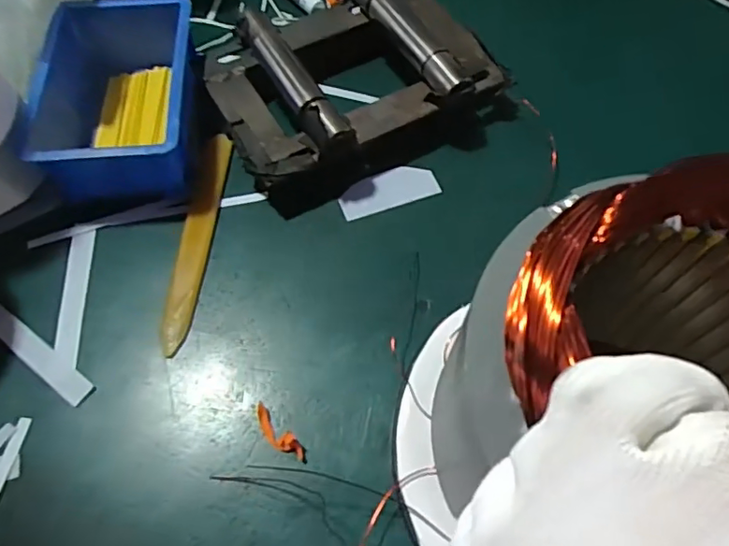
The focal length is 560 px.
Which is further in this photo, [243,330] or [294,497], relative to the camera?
[243,330]

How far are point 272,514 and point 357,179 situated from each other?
22.4cm

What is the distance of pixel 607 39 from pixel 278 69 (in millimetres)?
291

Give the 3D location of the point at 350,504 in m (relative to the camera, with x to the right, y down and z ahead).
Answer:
(-0.008, 0.124, 0.300)

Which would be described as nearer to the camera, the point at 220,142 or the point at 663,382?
the point at 663,382

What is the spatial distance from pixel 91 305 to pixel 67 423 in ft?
0.249

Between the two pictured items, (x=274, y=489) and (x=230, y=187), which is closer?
(x=274, y=489)

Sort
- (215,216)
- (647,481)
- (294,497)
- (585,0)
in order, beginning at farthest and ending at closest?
(585,0), (215,216), (294,497), (647,481)

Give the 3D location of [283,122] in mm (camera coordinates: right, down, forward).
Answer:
(-61, -113, 415)

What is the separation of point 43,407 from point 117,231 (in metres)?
0.123

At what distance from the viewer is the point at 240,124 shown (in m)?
0.384

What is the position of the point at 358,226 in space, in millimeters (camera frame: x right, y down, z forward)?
(-4, -32, 383)

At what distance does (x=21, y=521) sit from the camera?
30.4 centimetres

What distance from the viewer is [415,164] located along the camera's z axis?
0.409 metres

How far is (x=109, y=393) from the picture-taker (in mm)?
332

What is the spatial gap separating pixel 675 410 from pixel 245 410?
0.829ft

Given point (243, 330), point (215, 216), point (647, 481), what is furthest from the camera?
point (215, 216)

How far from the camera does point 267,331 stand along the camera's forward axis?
0.353 meters

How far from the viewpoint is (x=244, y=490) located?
0.306 metres

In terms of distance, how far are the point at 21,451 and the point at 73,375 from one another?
0.156 feet

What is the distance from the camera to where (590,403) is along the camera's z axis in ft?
0.404

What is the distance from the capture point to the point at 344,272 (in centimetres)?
36.9

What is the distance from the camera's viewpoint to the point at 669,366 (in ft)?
0.427
